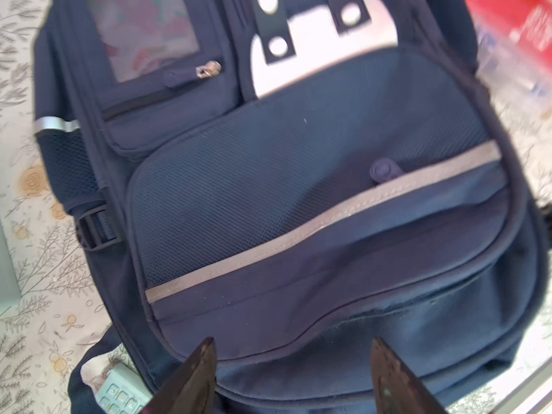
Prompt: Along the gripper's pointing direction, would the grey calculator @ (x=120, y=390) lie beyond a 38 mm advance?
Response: Yes

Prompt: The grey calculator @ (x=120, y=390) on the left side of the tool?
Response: Yes

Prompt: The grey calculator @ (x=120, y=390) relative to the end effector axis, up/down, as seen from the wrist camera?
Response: It's 156 mm down.

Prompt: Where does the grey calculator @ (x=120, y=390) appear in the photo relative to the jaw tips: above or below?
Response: In the photo, the grey calculator @ (x=120, y=390) is below the jaw tips.

